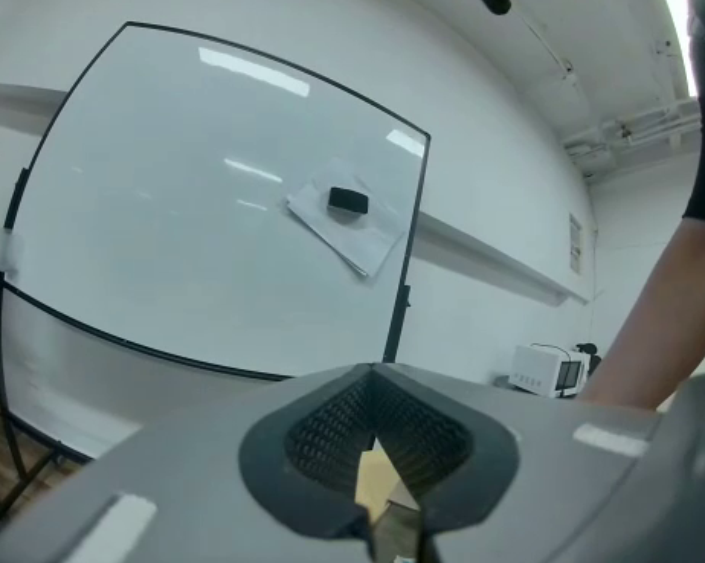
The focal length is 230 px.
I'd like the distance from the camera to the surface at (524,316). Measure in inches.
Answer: 59.7 in
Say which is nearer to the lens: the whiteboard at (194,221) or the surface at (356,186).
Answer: the whiteboard at (194,221)
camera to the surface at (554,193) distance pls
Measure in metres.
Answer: 1.493 m
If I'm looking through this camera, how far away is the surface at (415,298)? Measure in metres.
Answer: 1.119 m
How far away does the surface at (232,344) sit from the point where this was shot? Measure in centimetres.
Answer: 54.7 cm
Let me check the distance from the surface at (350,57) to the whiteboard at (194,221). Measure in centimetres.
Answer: 100.0 cm
